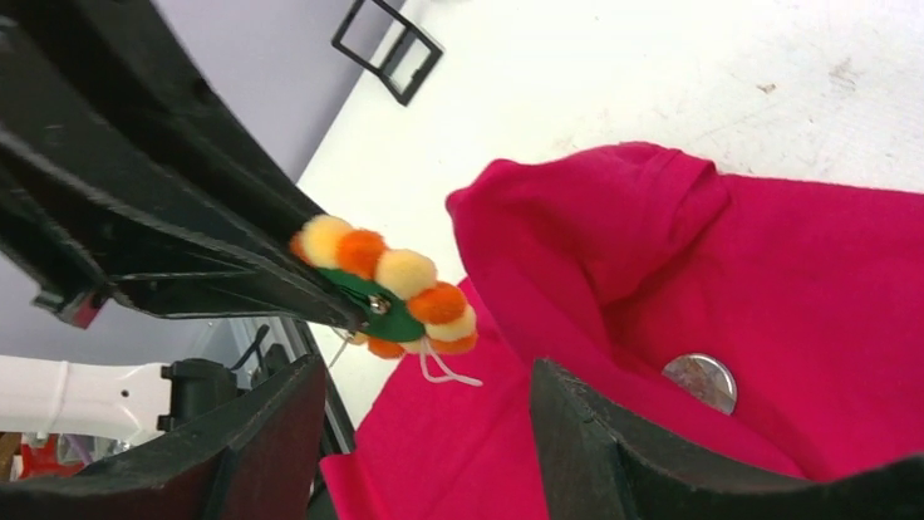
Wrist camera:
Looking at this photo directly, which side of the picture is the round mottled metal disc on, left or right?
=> right
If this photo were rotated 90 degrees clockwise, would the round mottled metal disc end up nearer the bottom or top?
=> bottom
